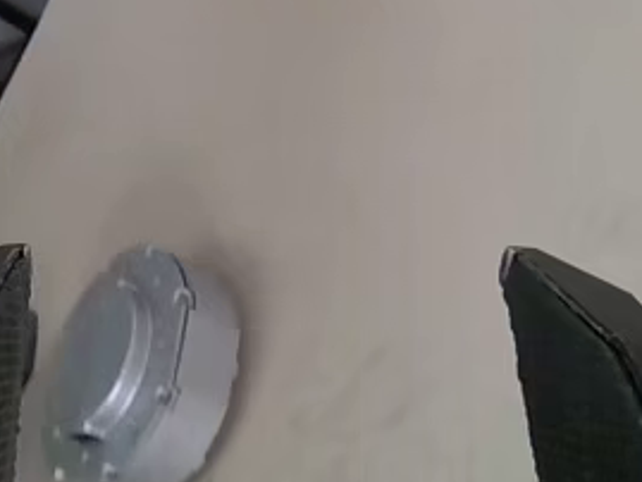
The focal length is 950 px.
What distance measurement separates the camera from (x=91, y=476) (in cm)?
31.8

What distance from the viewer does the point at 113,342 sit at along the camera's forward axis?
323mm

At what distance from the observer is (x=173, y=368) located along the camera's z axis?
1.020 feet

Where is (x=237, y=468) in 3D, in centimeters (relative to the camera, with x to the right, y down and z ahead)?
(-2.7, 7.1, 30.2)

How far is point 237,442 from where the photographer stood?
1.005 feet

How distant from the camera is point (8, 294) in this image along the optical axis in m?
0.09

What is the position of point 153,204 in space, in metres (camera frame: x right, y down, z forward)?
(-0.072, -0.016, 0.406)

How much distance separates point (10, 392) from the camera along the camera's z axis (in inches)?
3.62

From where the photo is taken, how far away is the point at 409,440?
26.0cm

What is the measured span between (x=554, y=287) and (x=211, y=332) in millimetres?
227

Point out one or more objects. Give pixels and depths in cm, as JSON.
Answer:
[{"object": "housing", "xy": [139, 375], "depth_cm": 31.2}]

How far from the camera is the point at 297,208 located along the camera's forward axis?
330 mm
